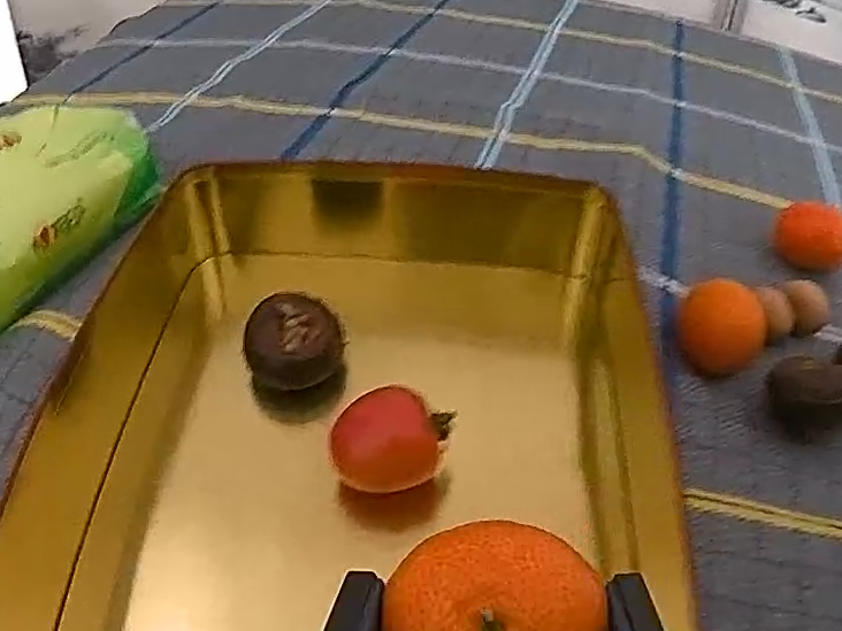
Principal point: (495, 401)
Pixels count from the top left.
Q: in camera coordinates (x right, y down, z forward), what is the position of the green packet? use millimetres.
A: (-195, -95, 246)
